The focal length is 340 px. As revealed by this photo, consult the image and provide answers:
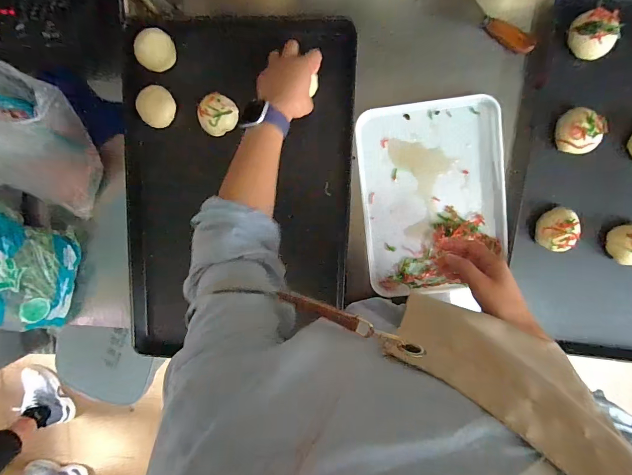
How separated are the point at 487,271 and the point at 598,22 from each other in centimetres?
41.9

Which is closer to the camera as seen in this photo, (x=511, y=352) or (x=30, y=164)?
(x=511, y=352)

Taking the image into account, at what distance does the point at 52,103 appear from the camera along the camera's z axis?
1.463ft

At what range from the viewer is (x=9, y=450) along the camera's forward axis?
1388 mm

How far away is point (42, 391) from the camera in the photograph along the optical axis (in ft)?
4.915

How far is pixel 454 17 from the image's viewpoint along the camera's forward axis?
56.2 centimetres

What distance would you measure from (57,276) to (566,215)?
86.2 cm

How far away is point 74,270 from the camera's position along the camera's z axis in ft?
2.022

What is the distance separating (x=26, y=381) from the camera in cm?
149.4

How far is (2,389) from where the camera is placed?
1.541 meters

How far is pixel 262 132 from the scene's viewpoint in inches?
17.29

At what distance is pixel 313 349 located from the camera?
0.804 ft

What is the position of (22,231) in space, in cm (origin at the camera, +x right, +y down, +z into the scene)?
(-47.8, -1.0, 55.2)

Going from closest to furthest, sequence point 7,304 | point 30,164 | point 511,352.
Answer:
point 511,352 → point 30,164 → point 7,304

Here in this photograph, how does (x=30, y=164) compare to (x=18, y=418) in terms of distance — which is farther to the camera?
(x=18, y=418)

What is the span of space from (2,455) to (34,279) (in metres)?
1.405

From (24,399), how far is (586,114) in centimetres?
209.7

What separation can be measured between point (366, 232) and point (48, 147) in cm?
48.9

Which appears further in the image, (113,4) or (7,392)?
(7,392)

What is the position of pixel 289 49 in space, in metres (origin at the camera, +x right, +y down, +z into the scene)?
(-0.042, -0.291, 0.525)

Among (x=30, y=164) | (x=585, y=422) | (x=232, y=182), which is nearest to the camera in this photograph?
(x=585, y=422)

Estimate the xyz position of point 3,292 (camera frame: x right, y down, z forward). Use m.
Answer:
(-0.499, 0.087, 0.542)

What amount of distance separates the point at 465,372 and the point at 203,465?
0.188 meters
